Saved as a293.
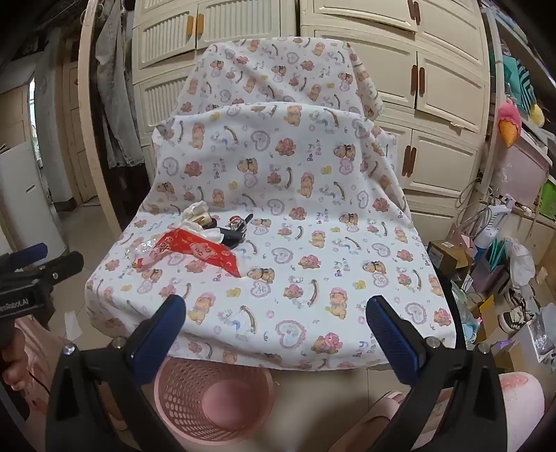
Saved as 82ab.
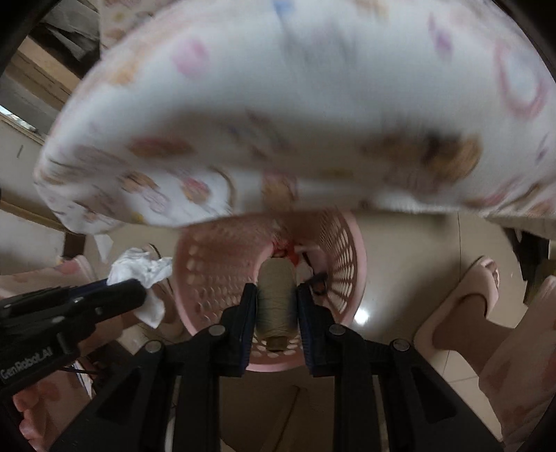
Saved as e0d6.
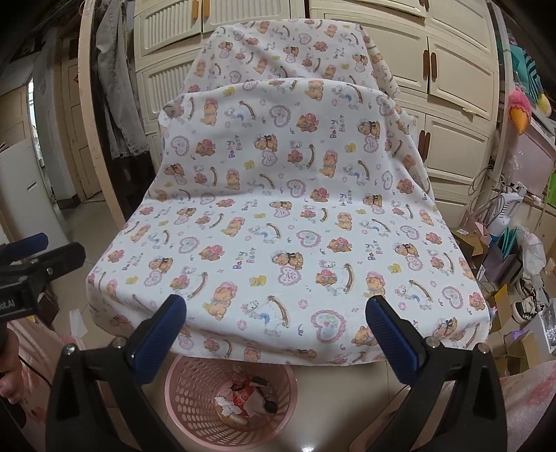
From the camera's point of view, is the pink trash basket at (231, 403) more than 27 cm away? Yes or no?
Yes.

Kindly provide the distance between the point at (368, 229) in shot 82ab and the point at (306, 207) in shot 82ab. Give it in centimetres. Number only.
33

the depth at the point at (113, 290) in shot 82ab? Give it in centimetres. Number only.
10

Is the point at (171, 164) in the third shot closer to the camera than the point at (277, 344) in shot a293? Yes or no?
No.

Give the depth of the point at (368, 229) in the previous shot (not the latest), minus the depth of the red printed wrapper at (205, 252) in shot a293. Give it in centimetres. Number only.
12

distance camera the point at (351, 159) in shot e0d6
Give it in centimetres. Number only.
32

